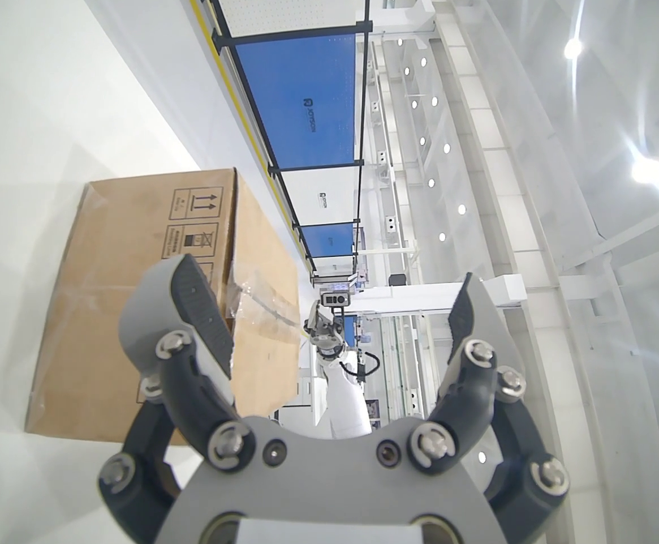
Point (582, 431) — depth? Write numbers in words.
four hundred two centimetres

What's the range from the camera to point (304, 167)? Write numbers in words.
three hundred twenty-three centimetres

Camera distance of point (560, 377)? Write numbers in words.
four hundred twenty-eight centimetres

